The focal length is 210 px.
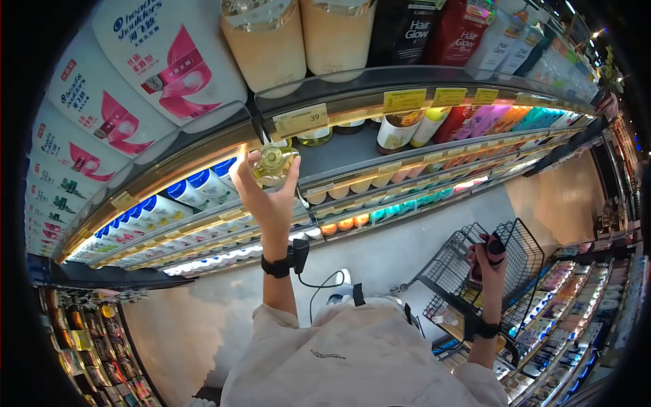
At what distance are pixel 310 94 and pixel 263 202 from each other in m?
0.17

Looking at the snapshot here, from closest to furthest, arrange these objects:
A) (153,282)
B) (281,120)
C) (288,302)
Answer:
(281,120)
(288,302)
(153,282)

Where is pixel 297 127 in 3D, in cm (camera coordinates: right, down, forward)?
(-5.3, -10.2, 24.6)

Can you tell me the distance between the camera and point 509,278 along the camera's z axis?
84.7 centimetres

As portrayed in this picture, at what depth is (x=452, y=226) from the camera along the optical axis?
1599 mm

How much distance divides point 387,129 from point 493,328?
19.19 inches

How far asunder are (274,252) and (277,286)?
0.07m

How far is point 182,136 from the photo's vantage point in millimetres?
209

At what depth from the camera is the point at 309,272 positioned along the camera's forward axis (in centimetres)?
155.8

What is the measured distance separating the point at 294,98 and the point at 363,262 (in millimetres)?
1427

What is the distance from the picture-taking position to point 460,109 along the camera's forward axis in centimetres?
36.7

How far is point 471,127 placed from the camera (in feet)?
1.47

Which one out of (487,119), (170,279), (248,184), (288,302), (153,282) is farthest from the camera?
(170,279)

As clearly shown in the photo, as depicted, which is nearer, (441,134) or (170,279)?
(441,134)

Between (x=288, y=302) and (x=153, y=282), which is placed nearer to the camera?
(x=288, y=302)

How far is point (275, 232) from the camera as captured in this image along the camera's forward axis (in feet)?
1.06

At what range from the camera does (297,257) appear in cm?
38.7

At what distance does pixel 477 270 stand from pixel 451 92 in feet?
1.14

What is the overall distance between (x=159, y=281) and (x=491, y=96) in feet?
6.04

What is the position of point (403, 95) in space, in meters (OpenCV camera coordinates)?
(0.084, -0.151, 0.239)

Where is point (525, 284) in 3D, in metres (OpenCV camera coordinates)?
(1.068, 0.439, 0.783)

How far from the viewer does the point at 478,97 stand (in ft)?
0.85
